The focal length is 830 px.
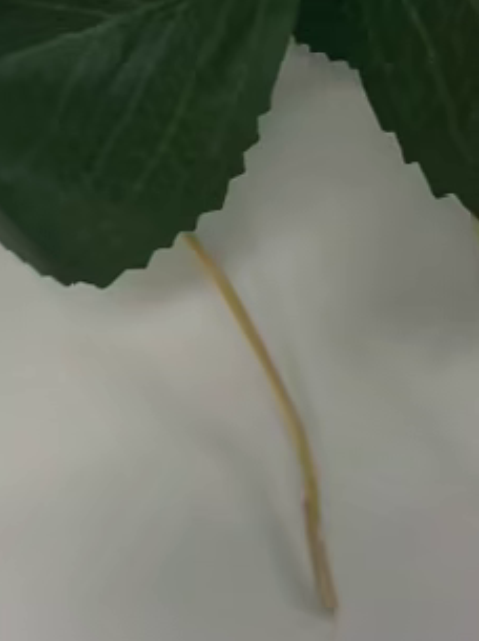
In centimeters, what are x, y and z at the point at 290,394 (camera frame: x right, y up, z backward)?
(1.3, -1.8, -21.9)

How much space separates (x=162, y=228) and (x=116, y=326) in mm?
59

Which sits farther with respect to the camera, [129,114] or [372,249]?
[372,249]

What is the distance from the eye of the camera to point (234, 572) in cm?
22.6

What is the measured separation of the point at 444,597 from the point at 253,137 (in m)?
0.16

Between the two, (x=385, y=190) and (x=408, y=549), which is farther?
(x=408, y=549)

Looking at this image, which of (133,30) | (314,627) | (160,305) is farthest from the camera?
(314,627)

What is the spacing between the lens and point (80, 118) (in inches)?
5.44

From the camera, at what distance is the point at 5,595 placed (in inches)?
8.20

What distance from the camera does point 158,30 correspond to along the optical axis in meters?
0.13

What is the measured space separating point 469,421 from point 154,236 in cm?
12.6

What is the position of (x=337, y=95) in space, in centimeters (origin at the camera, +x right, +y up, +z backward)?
(2.5, 5.7, -20.4)

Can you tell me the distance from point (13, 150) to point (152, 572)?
0.402 ft

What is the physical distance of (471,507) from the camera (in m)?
0.24

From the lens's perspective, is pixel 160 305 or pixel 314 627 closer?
pixel 160 305

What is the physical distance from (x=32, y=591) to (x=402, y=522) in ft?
0.33

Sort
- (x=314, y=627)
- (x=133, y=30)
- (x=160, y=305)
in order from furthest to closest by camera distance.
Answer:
(x=314, y=627), (x=160, y=305), (x=133, y=30)

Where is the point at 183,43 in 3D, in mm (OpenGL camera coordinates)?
(-9, 47, -135)

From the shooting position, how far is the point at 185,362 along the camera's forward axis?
0.684 feet

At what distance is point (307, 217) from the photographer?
21.0 centimetres

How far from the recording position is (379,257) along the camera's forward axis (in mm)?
218

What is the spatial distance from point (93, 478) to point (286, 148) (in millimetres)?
95

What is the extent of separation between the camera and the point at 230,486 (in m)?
0.22
